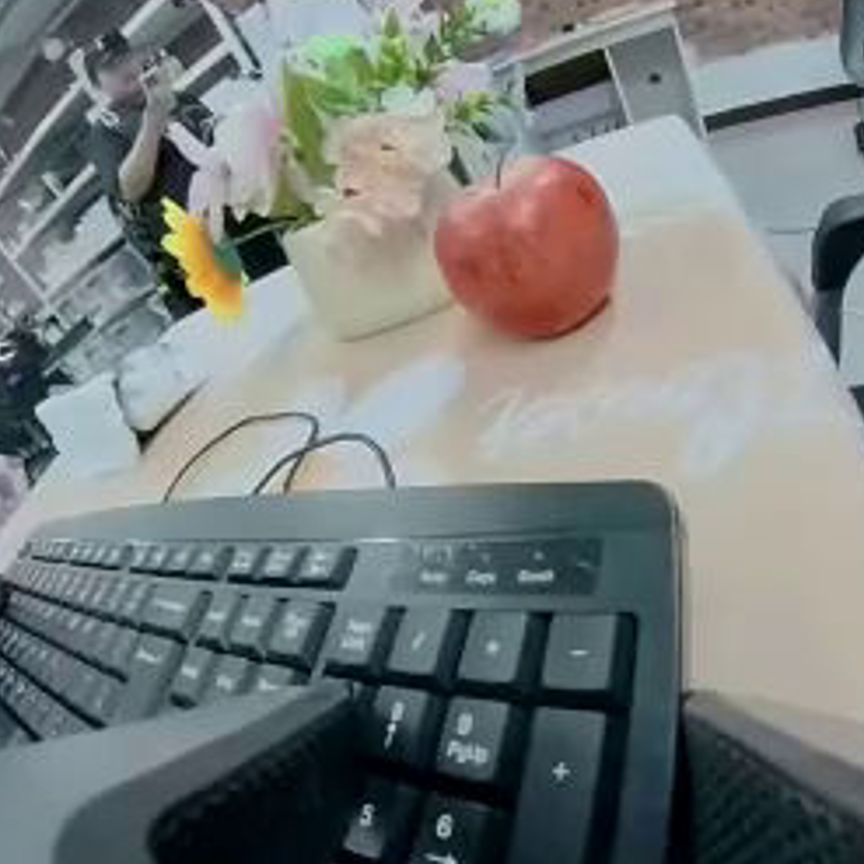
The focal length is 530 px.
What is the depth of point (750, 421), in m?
0.15
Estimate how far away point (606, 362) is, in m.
0.20
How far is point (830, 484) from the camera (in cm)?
12.8
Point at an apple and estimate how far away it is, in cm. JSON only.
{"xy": [526, 246], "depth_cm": 19.9}
